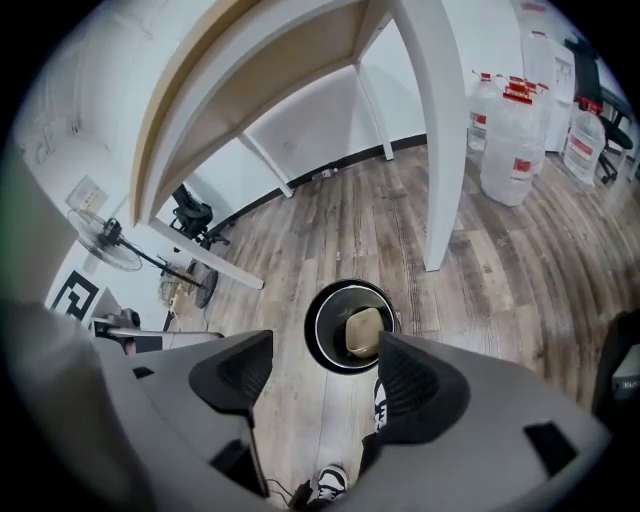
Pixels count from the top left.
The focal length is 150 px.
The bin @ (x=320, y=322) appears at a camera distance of 16.6 inches.
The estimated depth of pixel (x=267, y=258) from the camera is 44.0 inches.
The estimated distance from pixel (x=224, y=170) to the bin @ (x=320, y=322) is 72.9 inches.
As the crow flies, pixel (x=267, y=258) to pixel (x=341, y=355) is 35.4 inches.
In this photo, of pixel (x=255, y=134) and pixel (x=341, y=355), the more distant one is pixel (x=255, y=134).
